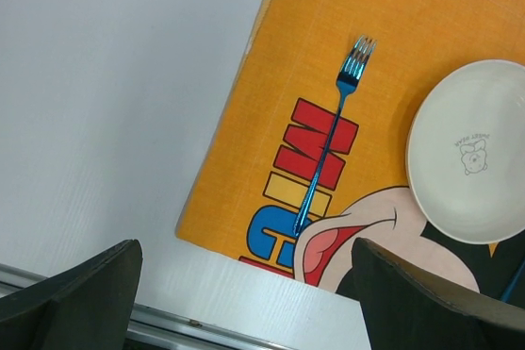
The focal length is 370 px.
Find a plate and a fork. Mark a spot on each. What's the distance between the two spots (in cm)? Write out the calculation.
Plate: at (471, 157), depth: about 41.8 cm
Fork: at (350, 74), depth: about 38.5 cm
Gap in the image plane: about 17.1 cm
Depth gap = 41.8 - 38.5 = 3.3 cm
Distance = sqrt(gap in the image plane^2 + depth gap^2) = sqrt(17.1^2 + 3.3^2) = 17.4 cm
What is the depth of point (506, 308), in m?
0.077
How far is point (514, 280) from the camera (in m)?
0.451
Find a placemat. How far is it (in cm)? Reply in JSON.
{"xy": [434, 22], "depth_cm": 39.5}
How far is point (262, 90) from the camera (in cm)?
37.2
